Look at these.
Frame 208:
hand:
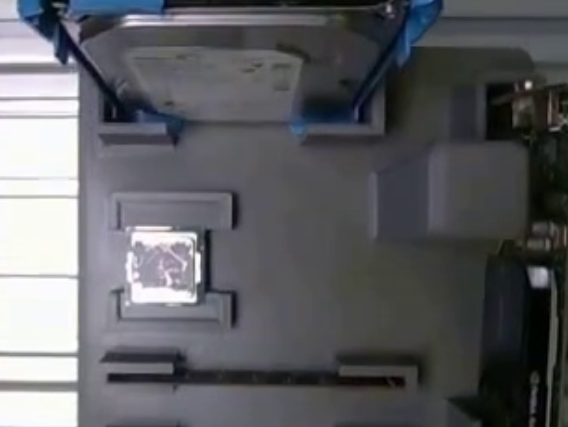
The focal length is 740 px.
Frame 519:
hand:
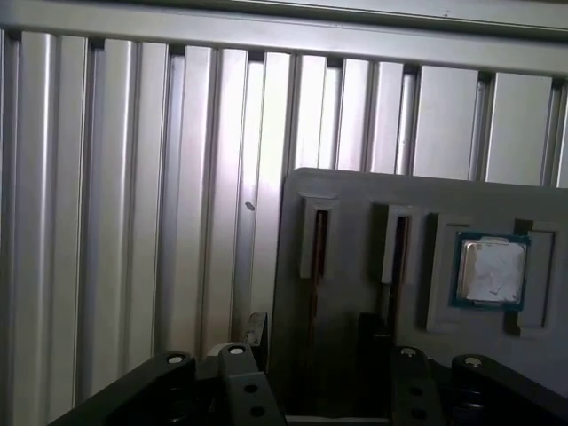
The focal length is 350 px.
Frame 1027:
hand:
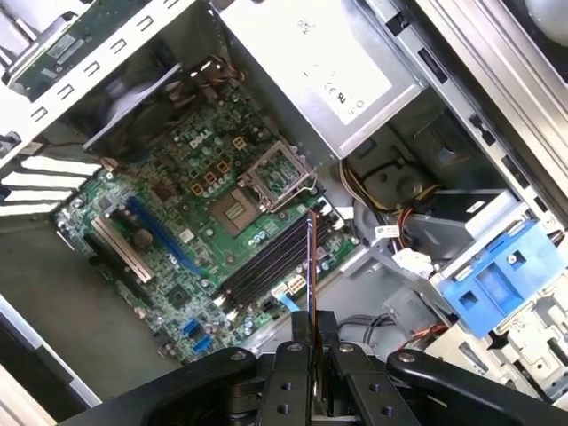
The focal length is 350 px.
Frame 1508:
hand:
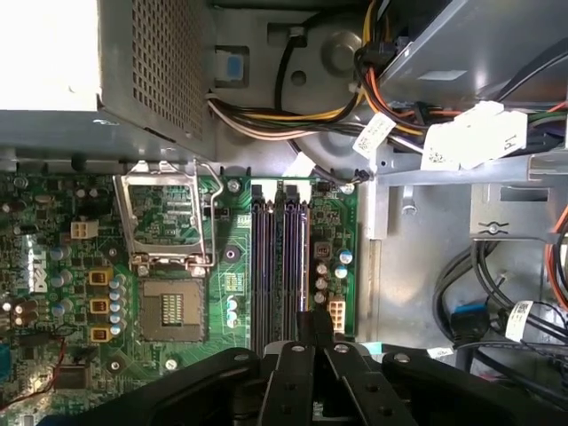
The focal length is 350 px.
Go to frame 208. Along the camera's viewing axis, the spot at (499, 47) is 362 millimetres out.
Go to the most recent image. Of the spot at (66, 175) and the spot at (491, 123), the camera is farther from the spot at (66, 175).
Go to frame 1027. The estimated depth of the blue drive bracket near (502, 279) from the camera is 245 millimetres.
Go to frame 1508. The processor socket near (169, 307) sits 226 millimetres from the camera.
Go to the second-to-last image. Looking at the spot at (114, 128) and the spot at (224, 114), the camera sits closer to the spot at (114, 128).
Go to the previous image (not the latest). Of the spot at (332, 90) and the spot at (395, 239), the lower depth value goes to the spot at (332, 90).
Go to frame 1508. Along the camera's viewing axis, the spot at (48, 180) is 217 millimetres out.
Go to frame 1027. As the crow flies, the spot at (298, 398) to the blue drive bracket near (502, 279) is 221 millimetres.
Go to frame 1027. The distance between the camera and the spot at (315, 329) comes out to 147 millimetres.
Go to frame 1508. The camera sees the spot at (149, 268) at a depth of 221 millimetres.
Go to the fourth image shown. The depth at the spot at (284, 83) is 228 millimetres.
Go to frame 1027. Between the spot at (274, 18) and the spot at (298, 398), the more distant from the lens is the spot at (274, 18).
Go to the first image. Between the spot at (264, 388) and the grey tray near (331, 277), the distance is 62 millimetres.
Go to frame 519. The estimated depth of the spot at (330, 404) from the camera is 179 millimetres.
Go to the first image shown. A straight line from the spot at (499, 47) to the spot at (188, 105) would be 156 millimetres long.
